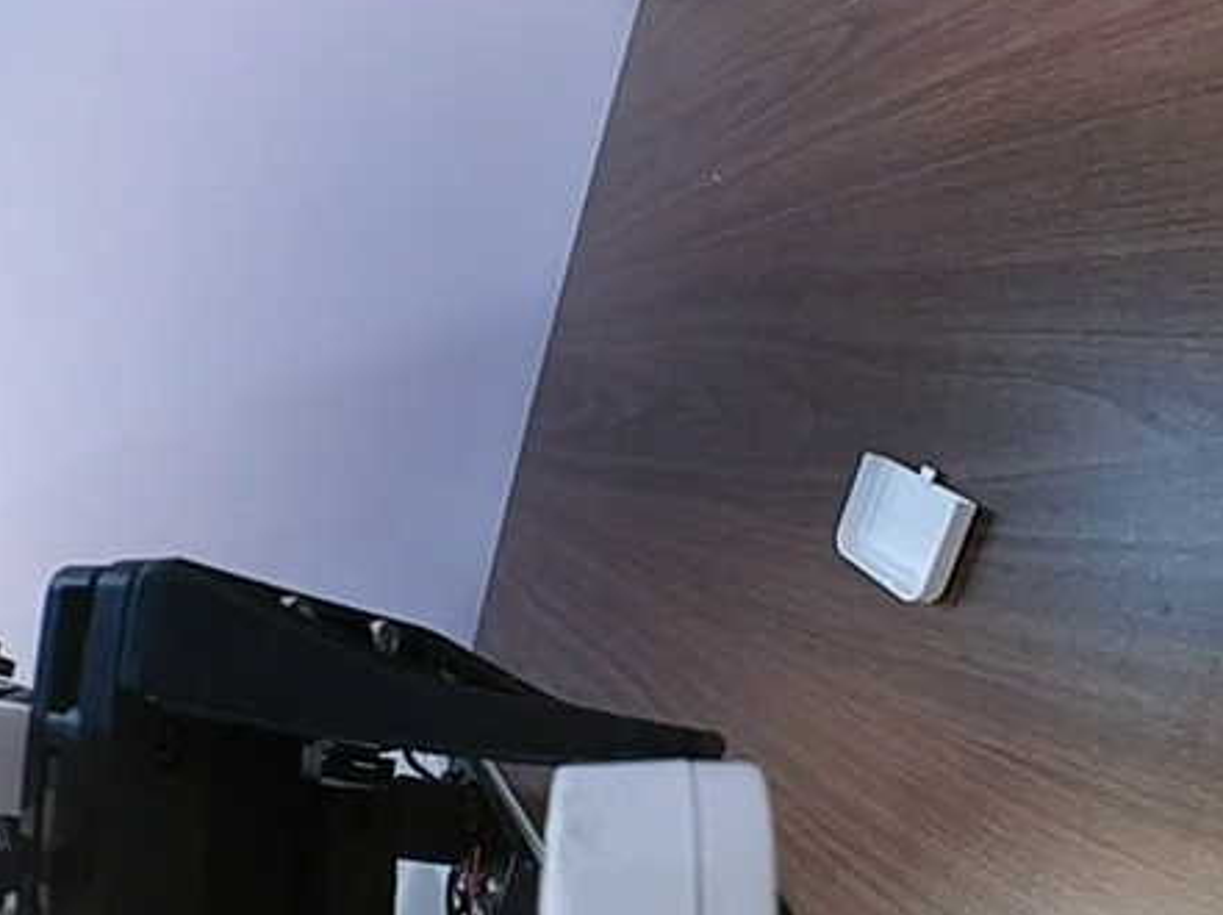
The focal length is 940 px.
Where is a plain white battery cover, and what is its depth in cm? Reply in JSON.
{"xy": [902, 530], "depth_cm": 30.1}
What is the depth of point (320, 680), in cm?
11.2
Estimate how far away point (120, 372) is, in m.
0.73
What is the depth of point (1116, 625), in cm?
21.6
